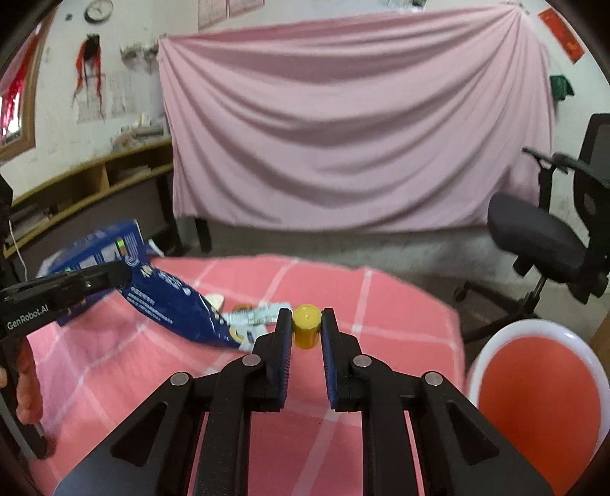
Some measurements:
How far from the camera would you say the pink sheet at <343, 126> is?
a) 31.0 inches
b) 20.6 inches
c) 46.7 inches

a) 31.0 inches

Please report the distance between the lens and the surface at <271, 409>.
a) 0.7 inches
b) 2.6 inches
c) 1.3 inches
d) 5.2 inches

b) 2.6 inches

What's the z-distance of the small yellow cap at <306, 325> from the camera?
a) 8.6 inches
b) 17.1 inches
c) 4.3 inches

c) 4.3 inches

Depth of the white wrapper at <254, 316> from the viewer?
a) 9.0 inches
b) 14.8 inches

a) 9.0 inches

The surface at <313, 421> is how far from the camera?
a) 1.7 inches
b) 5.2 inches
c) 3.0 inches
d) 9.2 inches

b) 5.2 inches

